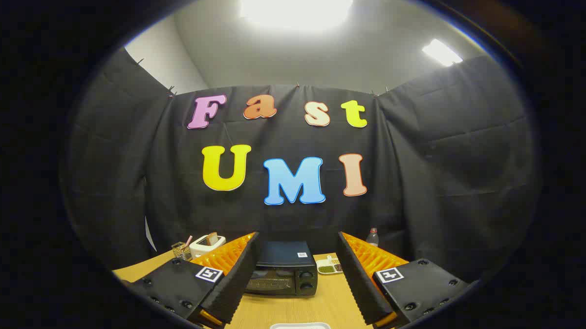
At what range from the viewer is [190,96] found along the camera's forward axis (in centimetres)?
110.5

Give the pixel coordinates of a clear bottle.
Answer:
(372, 237)

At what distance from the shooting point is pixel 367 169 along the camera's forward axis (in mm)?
1000

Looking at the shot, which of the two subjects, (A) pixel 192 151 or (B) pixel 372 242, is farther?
(A) pixel 192 151

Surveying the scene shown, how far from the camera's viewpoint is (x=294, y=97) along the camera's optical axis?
1.171 m

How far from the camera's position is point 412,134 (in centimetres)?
87.6

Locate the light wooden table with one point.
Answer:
(328, 303)

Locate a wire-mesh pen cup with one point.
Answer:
[181, 250]

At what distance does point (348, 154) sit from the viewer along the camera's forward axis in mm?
1023

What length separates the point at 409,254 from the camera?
62.5 cm

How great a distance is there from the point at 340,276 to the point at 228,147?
1023 mm

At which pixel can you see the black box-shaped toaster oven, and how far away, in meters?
(284, 269), 0.349 meters

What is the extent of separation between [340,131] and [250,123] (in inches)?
24.87

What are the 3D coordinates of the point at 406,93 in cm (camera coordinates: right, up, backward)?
(92.2, 69.6, -95.4)

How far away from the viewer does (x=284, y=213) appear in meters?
0.879

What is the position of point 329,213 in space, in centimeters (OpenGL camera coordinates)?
(21.2, -33.0, -89.2)

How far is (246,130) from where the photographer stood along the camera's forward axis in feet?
3.408

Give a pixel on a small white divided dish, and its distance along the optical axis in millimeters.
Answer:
[329,266], 562 millimeters

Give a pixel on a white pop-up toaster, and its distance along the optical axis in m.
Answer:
(203, 248), 0.475 m

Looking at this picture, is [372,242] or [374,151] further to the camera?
[374,151]

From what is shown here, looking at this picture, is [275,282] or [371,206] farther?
[371,206]

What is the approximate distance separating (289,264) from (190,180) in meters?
0.864

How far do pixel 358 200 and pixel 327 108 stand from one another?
818 mm
